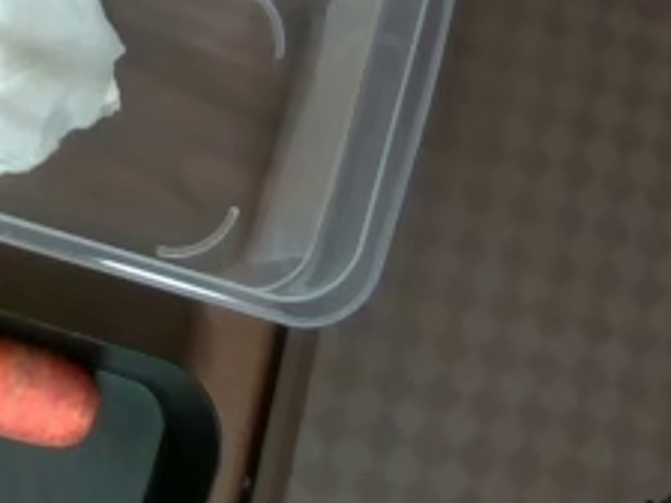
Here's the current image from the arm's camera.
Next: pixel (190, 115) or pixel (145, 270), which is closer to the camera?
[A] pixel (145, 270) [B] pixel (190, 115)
[A] pixel (145, 270)
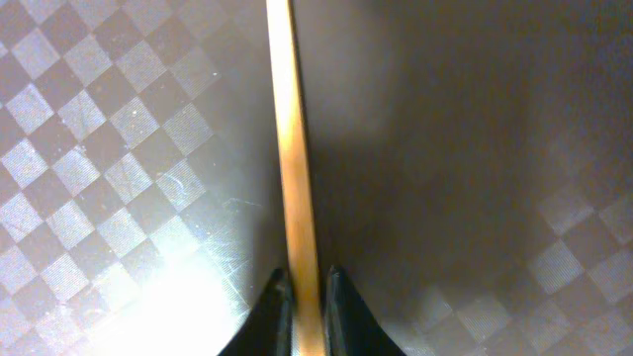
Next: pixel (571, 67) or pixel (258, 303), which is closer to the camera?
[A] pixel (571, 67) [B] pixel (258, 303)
[B] pixel (258, 303)
